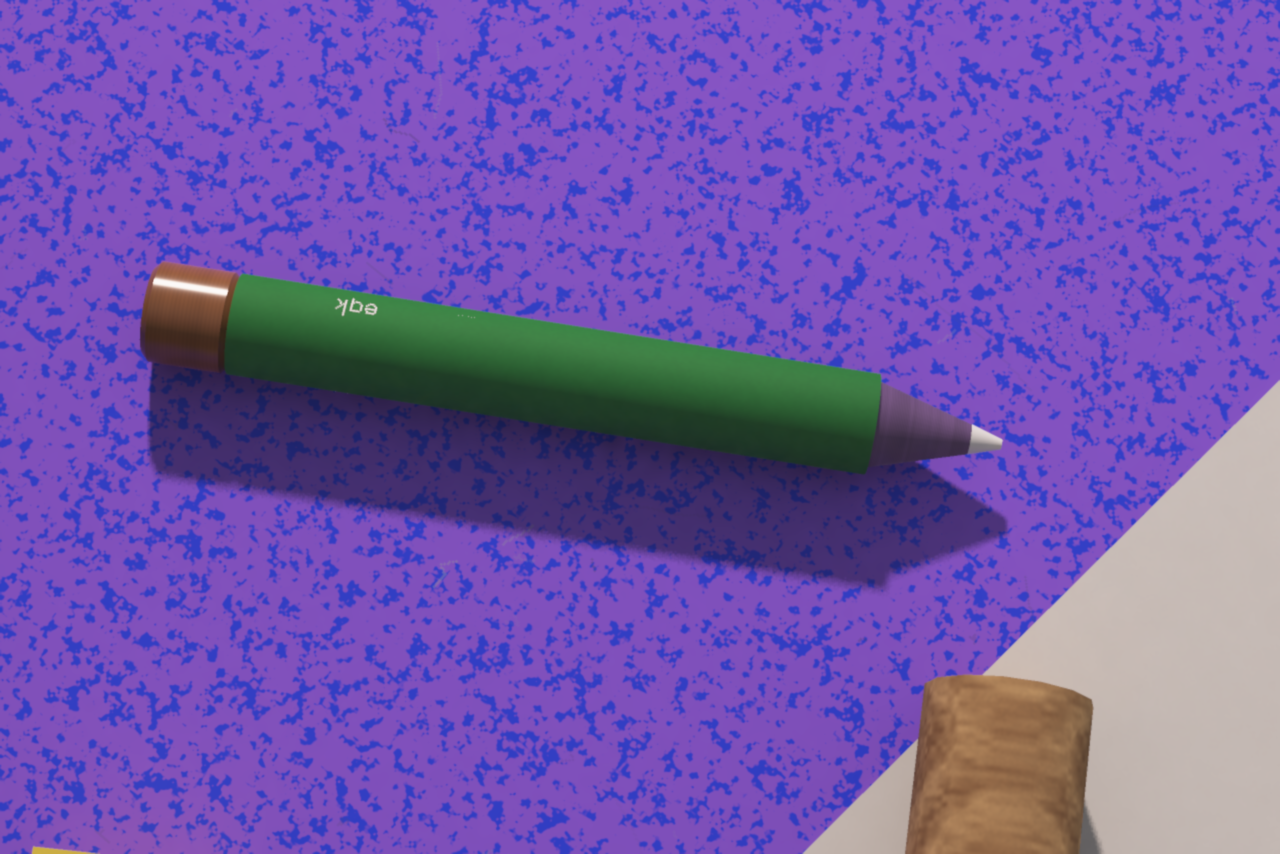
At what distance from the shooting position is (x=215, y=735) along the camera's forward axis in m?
0.43

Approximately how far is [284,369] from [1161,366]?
13.7 cm

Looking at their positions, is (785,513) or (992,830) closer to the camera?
(992,830)

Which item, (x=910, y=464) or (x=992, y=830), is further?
(x=910, y=464)

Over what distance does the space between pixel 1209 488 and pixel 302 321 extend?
0.14 m

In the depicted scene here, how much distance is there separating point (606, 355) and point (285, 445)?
5.2cm

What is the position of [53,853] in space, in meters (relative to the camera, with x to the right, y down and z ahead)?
(-0.082, 0.060, 0.403)

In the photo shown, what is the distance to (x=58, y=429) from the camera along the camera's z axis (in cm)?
44.1

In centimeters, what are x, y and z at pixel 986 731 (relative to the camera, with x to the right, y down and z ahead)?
(4.9, 4.3, 40.9)

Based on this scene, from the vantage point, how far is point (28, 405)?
17.40 inches

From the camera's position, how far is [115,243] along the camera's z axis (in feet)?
1.48

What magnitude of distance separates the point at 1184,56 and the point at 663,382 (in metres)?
0.11

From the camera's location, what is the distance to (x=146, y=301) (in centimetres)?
43.2

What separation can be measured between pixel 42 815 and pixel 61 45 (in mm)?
123

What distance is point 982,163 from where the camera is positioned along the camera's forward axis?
0.46 metres

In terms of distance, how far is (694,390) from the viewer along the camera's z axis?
43.1 centimetres

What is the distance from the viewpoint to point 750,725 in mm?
433

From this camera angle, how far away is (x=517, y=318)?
437 millimetres

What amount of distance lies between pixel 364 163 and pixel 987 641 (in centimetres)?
12.3

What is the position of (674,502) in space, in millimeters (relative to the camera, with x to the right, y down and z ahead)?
(5, 12, 442)
